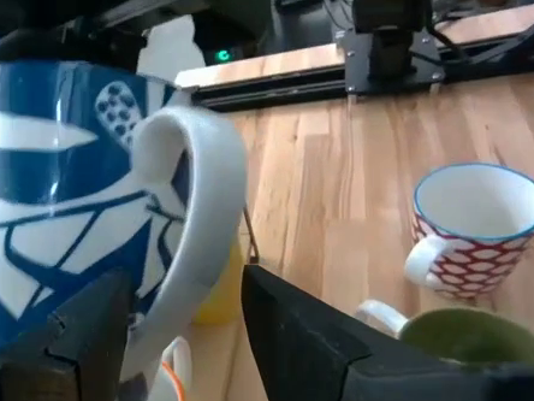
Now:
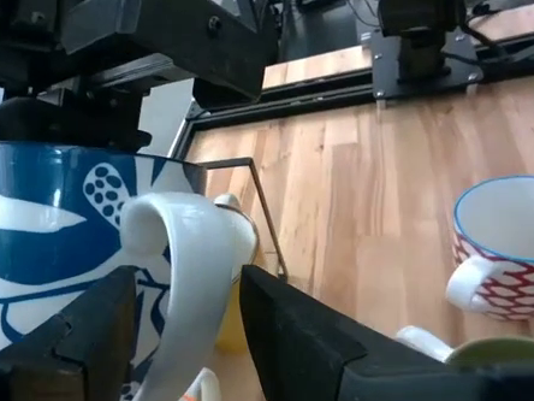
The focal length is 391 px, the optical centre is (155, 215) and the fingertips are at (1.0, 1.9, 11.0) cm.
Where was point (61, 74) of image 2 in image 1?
[63, 17]
